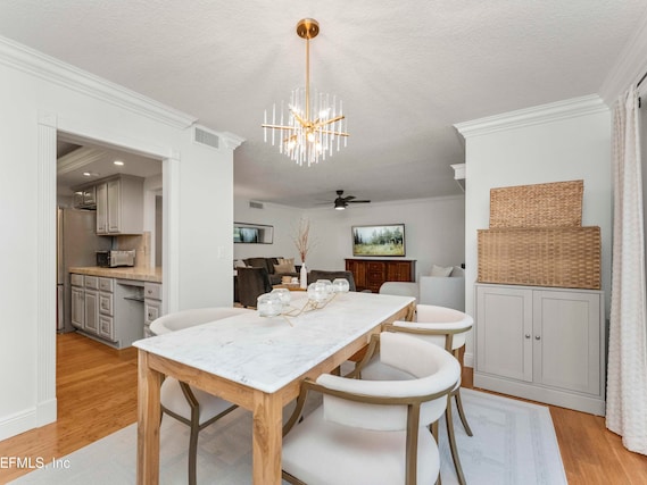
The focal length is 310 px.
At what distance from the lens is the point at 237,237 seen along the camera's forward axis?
7.32 metres

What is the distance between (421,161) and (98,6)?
12.5 ft

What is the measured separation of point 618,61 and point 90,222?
599cm

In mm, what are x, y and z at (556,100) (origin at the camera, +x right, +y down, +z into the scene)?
(1864, -1143, 2573)

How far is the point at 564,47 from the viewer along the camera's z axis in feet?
6.20

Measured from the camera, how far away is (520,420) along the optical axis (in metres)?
2.23

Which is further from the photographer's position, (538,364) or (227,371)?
(538,364)

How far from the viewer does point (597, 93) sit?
246cm

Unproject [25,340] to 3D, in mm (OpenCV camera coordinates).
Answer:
(-1907, 625, 1860)

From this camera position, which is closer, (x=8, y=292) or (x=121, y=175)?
(x=8, y=292)

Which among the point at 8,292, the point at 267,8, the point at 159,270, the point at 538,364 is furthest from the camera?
the point at 159,270

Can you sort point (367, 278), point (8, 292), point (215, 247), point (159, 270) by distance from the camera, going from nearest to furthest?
point (8, 292), point (215, 247), point (159, 270), point (367, 278)

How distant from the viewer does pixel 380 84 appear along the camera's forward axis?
2268 millimetres

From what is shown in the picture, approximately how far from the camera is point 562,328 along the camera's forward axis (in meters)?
2.48

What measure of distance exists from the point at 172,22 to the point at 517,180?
115 inches

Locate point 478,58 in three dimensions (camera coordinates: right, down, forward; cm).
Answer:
(96, -115, 198)

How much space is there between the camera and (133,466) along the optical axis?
5.31 ft

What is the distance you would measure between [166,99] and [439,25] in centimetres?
205

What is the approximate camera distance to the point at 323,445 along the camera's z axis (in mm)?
1110

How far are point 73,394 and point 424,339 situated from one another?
274cm

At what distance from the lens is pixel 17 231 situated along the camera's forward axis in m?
1.83

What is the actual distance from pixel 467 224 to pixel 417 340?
2.14m

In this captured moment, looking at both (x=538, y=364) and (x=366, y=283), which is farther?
(x=366, y=283)
